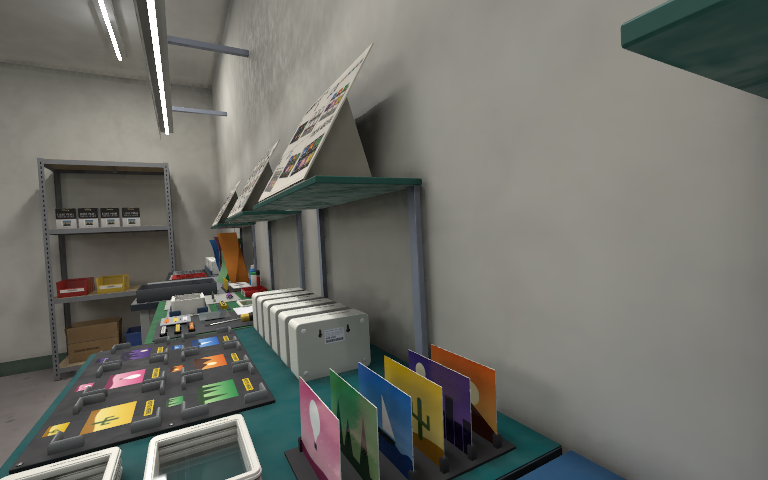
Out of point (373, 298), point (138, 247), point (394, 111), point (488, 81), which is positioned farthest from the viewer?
point (138, 247)

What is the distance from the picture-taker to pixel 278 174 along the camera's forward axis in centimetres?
90.9

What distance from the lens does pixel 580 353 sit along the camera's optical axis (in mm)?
418

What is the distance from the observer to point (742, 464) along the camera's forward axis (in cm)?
30.0

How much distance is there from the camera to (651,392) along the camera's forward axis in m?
0.356

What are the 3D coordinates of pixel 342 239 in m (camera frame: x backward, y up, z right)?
(-1.012, 0.001, -0.115)

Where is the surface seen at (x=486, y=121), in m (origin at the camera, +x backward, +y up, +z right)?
(-0.522, 0.169, 0.146)

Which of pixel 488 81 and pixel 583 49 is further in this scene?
pixel 488 81

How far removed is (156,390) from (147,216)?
11.868 feet

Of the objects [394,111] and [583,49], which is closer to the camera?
[583,49]

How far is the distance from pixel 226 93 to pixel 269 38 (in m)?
1.578

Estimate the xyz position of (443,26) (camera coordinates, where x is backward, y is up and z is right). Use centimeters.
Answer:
(-59.1, 34.5, 9.6)

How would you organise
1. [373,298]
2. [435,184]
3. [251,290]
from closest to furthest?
1. [435,184]
2. [373,298]
3. [251,290]

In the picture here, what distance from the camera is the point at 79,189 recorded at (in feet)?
11.145

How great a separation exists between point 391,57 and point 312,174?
0.285 metres

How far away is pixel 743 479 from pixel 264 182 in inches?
54.93

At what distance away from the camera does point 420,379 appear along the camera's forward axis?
0.431 meters

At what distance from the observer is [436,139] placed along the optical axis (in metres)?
0.624

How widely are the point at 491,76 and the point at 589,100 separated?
158 mm

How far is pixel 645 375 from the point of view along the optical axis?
359mm

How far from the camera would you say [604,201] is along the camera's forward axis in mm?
384

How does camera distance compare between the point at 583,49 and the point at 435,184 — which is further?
the point at 435,184

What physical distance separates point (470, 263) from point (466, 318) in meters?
0.090
